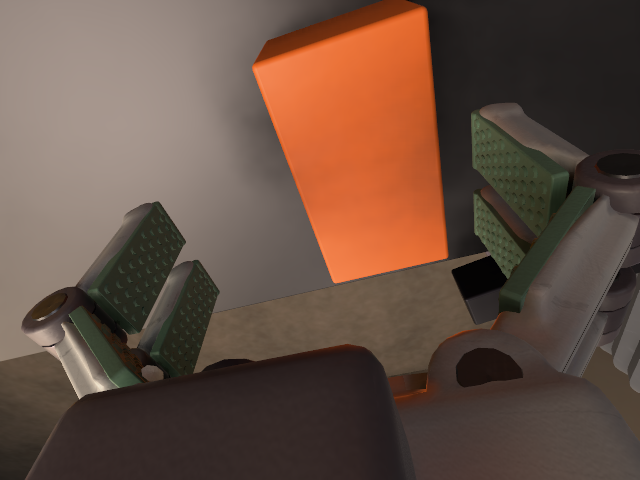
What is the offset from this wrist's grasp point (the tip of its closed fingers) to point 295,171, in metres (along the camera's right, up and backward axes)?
(-0.011, 0.019, -0.007)

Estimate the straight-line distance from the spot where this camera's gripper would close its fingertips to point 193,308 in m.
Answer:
0.062

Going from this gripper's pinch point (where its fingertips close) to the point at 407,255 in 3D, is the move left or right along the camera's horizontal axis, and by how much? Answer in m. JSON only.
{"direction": "right", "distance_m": 0.042}

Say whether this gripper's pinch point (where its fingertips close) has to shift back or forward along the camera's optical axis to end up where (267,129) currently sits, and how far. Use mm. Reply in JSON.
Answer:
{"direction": "forward", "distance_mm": 47}

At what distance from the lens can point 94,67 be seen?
162 millimetres

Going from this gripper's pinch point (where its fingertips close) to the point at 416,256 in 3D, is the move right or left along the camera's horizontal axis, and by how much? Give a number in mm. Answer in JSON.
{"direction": "right", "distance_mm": 46}

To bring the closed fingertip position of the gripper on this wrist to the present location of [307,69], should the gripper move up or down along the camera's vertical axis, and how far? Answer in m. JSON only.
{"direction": "up", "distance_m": 0.049}

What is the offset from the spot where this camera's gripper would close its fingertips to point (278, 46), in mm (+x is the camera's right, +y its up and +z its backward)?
(-17, 64, 4)

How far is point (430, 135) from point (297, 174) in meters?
0.054

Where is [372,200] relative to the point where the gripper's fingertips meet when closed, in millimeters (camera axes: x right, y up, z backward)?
(21, 8, -16)

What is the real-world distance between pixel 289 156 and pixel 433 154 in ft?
0.188

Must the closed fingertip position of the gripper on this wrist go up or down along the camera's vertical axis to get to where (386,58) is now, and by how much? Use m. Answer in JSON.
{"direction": "up", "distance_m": 0.052}

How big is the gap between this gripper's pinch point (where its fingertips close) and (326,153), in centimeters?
2.5

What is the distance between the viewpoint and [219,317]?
1482mm

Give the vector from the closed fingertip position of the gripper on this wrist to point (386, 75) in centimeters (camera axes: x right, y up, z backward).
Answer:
(2.2, 4.8, 1.5)

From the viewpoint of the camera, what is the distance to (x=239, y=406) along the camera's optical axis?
0.091ft

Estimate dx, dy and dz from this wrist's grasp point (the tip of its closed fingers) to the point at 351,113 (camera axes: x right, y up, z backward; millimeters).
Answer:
(10, 37, 7)

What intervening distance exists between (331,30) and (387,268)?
10.7 centimetres

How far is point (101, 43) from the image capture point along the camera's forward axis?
0.514ft

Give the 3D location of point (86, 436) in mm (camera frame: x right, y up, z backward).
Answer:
(-20, -17, -30)
